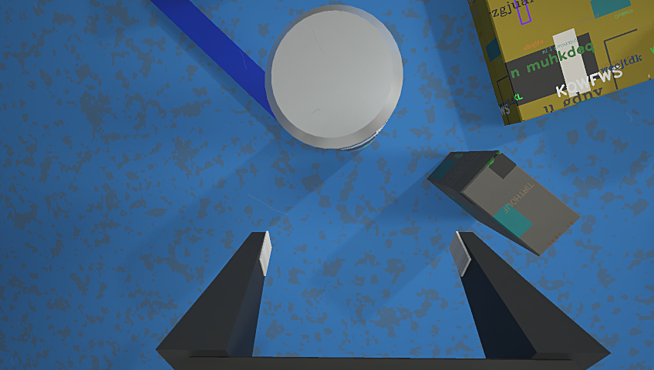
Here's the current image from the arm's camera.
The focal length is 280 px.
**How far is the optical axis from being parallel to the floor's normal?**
roughly 10°

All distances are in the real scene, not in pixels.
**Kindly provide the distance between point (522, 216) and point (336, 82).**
roughly 0.121 meters

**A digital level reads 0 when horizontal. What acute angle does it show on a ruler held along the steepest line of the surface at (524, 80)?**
roughly 0°

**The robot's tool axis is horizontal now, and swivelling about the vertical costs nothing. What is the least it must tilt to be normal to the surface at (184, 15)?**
roughly 90°

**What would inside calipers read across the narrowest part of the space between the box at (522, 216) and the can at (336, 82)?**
roughly 0.054 meters

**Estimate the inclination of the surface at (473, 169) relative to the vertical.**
roughly 0°

